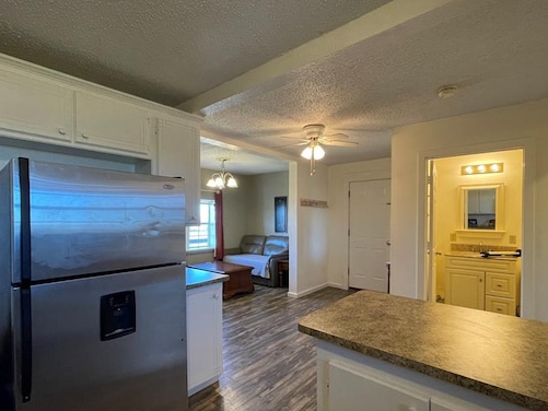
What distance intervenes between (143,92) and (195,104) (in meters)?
0.39

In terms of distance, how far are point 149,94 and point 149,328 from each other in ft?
5.82

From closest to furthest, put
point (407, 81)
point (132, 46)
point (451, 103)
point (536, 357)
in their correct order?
point (536, 357), point (132, 46), point (407, 81), point (451, 103)

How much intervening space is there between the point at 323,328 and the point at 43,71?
79.3 inches

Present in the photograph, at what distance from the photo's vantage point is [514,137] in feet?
7.92

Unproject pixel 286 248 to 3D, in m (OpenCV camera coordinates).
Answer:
(0.26, 0.91, 5.82)

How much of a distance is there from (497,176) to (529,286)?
2006 mm

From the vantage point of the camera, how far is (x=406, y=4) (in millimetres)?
1322

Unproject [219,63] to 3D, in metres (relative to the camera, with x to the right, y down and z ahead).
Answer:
(-0.35, -0.91, 1.91)

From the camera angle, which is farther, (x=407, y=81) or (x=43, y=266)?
(x=407, y=81)

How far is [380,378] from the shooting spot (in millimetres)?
1031

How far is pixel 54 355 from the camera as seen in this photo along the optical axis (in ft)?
4.39

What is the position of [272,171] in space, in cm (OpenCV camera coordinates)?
(-1, -76, 655)

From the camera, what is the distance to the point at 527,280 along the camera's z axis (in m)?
2.28

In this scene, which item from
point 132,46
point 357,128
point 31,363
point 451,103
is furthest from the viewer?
point 357,128

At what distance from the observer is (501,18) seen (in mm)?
1382

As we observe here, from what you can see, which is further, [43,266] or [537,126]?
[537,126]

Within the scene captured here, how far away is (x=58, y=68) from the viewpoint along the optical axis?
1.95 m

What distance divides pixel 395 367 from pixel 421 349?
0.39ft

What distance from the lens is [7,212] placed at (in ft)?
4.48

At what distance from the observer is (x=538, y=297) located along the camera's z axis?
224 cm

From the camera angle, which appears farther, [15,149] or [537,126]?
[537,126]

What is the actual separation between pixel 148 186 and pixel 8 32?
1037 millimetres
